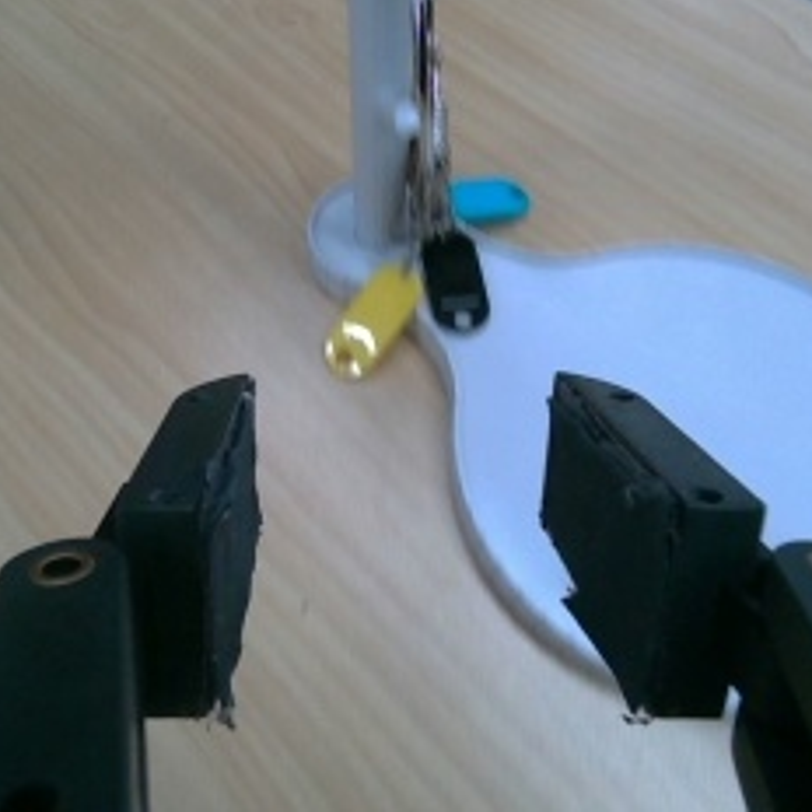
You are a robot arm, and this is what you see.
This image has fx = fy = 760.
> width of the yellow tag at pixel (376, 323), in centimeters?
2.1 cm
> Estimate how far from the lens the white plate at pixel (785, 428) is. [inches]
10.0 in
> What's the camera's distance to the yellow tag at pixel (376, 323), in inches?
11.2 in
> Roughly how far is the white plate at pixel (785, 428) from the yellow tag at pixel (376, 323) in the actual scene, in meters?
0.145 m
